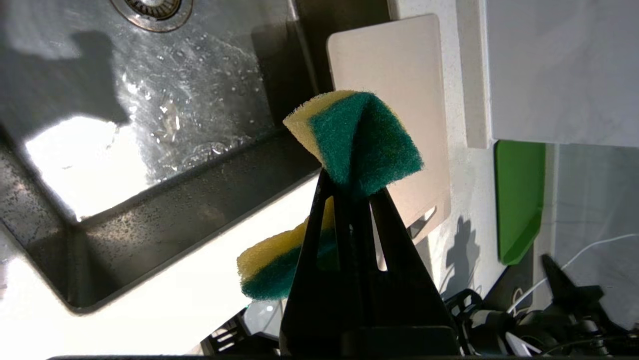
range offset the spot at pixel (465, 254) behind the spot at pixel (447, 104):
14.5cm
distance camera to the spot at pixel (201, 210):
41.5cm
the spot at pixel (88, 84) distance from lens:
43.2cm
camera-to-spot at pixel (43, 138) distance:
40.8cm
